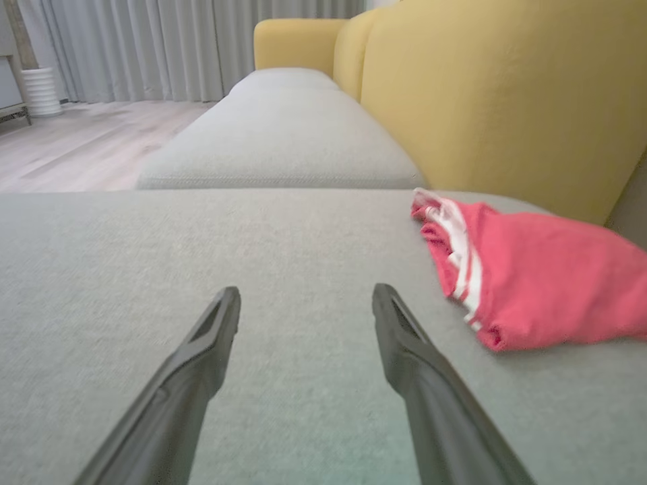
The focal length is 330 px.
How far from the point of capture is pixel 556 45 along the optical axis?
479 mm

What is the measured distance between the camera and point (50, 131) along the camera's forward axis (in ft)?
7.41

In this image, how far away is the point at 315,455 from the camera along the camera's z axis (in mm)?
148

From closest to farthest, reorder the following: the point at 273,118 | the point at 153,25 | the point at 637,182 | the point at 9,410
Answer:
the point at 9,410 → the point at 637,182 → the point at 273,118 → the point at 153,25

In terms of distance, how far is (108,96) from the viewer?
3341mm

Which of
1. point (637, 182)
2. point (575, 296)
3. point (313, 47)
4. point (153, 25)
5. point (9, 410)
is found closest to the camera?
point (9, 410)

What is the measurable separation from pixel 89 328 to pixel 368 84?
138.1 cm

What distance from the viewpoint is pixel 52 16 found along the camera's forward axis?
295.5 centimetres

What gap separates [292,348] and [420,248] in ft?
0.54

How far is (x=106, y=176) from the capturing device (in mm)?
1506

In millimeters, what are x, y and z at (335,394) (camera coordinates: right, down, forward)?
(7, 82, 173)

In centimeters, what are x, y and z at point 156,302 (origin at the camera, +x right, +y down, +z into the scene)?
(-11.4, 4.1, 21.7)

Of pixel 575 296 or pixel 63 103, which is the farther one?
pixel 63 103

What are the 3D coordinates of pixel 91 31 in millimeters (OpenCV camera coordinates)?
(-2187, -2001, 3063)

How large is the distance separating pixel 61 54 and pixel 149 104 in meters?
0.97

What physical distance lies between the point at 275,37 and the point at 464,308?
279.3 cm

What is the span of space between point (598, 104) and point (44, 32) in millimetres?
4254

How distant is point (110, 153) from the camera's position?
1.80 metres

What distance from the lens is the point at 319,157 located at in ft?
2.06

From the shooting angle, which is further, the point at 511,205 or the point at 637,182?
the point at 637,182

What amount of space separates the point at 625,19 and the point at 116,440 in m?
0.69

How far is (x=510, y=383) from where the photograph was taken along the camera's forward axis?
18.9 cm

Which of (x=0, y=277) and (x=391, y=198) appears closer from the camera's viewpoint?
(x=0, y=277)
